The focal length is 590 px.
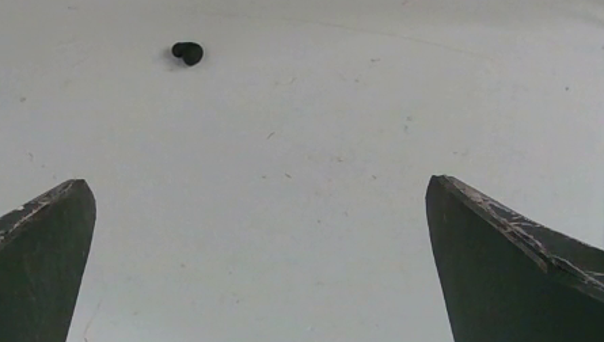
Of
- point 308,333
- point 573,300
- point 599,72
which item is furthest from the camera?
point 599,72

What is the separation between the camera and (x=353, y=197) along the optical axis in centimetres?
42.3

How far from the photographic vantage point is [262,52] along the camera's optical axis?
0.49 metres

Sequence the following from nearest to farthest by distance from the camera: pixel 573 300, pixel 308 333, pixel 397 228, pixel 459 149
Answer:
pixel 573 300
pixel 308 333
pixel 397 228
pixel 459 149

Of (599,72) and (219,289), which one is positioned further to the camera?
(599,72)

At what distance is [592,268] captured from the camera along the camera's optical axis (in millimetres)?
95

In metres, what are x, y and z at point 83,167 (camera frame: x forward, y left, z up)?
(0.439, 0.168, 0.003)

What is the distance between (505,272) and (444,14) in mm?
436

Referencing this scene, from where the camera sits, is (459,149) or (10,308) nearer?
(10,308)

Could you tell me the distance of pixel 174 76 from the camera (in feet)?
1.57

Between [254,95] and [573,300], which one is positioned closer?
[573,300]

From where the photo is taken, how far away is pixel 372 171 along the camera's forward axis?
0.43 meters

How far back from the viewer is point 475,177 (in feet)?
1.41

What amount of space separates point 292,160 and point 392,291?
11.8 centimetres

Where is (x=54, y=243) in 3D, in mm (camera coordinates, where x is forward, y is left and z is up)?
(124, 53, -16)

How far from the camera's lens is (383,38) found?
492 millimetres

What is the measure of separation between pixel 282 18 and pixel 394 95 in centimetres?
12.4

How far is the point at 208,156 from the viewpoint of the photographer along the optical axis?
44.2 centimetres

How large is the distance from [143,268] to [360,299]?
0.484 ft

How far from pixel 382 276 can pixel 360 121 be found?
0.12m

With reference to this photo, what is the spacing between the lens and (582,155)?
435mm

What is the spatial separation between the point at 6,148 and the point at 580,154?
0.44 m

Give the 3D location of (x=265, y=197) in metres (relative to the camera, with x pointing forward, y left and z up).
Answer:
(0.425, 0.027, -0.018)
